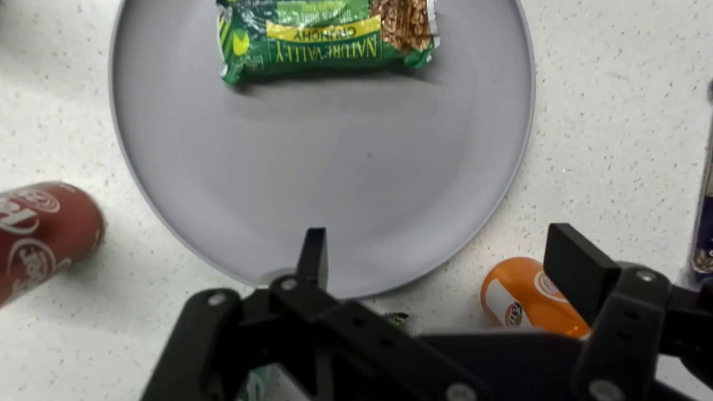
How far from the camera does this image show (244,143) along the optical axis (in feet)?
0.885

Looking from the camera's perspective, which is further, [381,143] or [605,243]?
[605,243]

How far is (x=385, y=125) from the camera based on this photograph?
0.902 ft

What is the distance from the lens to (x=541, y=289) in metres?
0.249

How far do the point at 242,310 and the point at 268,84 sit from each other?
0.615 ft

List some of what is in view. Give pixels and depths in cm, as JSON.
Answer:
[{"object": "green Nature Valley bar", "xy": [328, 41], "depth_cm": 23.7}, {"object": "dark red Dr Pepper can", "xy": [47, 234], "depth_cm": 22.2}, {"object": "grey plate", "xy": [346, 161], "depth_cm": 27.8}]

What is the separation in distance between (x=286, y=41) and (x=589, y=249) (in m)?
0.188

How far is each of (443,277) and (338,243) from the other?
0.083 m

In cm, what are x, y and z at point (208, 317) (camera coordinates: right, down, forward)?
(-3.7, 3.0, 9.9)

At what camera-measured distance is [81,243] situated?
0.255 metres

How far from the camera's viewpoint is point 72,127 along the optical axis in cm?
26.3

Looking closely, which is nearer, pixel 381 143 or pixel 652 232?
pixel 381 143

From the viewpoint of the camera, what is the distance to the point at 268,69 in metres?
0.241

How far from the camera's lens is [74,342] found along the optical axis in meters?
0.292

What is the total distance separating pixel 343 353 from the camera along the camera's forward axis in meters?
0.087

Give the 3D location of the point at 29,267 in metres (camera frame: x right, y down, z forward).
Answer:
(-0.170, 0.036, 0.209)

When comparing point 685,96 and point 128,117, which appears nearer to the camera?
point 128,117

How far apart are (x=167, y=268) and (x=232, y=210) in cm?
6.5
